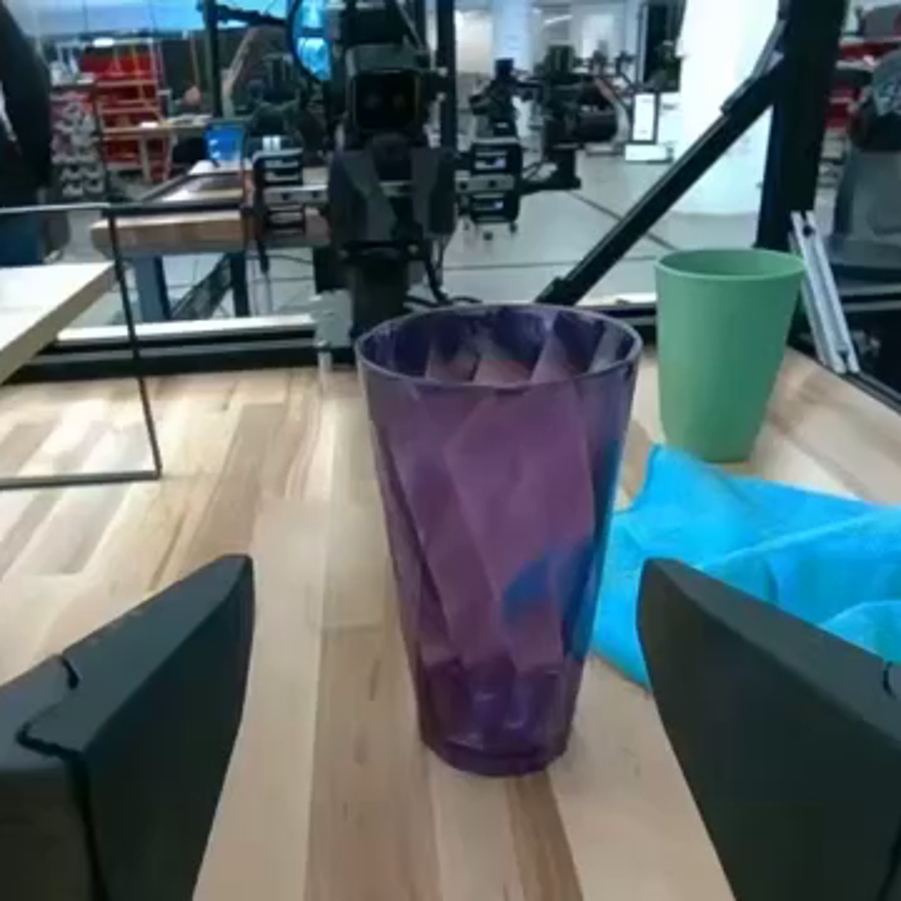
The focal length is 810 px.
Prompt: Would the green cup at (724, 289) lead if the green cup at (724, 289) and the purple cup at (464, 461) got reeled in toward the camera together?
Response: no

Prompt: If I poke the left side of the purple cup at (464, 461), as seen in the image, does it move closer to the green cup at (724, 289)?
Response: yes

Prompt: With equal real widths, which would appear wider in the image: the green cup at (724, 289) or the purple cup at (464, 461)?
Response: the purple cup

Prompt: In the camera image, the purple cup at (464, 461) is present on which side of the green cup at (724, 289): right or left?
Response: left

